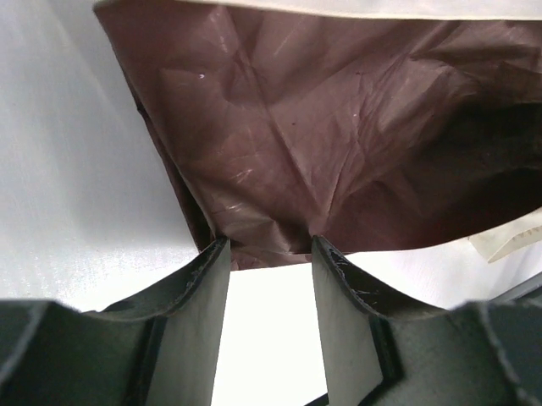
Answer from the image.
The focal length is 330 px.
distance camera the wrapping @ (x=339, y=127)
Answer:
Close to 144 mm.
Taking pixel (x=163, y=71) as the closer one, how much farther is pixel (x=208, y=169)?
Answer:
22 mm more distance.
How big is the depth gap between pixel (x=497, y=211) and pixel (x=210, y=243)?
Answer:
Close to 26 mm.
how far away is pixel (x=364, y=307) from the camera in this shot
Answer:
Somewhere near 72 mm.
What is the depth value of pixel (x=443, y=77)?
Answer:
Maybe 160 mm.
